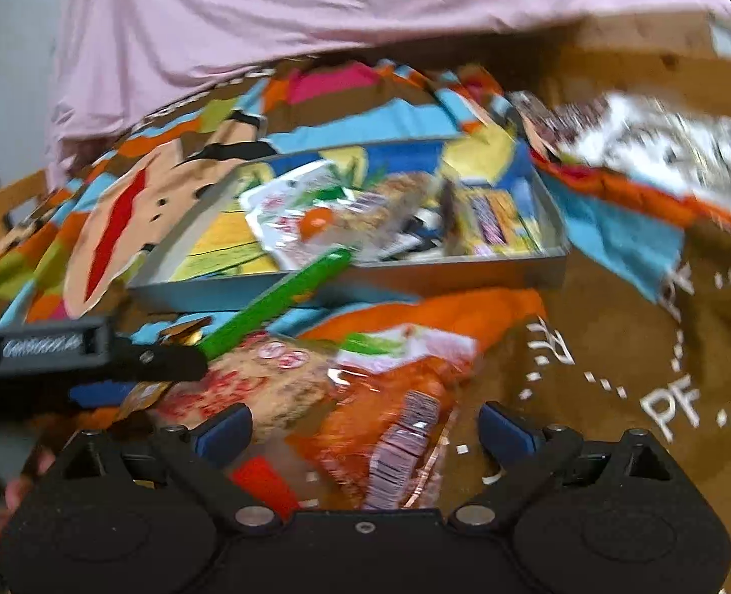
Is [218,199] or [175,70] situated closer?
[218,199]

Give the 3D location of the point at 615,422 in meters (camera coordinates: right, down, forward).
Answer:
(0.103, 0.050, 0.123)

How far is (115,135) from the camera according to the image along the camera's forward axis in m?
0.679

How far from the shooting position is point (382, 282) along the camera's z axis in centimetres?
23.6

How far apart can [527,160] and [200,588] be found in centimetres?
36.5

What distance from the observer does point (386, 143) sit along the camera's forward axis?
41.9cm

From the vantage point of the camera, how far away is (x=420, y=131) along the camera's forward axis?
0.464m

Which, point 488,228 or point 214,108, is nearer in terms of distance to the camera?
point 488,228

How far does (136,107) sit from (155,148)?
314 mm

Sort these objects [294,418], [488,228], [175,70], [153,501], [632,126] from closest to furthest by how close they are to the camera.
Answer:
[153,501] → [294,418] → [488,228] → [632,126] → [175,70]

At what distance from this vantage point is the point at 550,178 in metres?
0.290

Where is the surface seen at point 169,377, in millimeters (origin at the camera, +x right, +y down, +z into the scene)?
(-91, 36, 155)

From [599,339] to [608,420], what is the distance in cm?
5.5

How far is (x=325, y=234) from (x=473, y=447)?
18.6cm

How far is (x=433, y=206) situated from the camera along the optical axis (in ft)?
1.115

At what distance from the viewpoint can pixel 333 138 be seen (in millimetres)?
477

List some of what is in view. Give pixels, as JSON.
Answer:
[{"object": "orange snack packet", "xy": [392, 413]}]

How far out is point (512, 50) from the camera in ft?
2.094
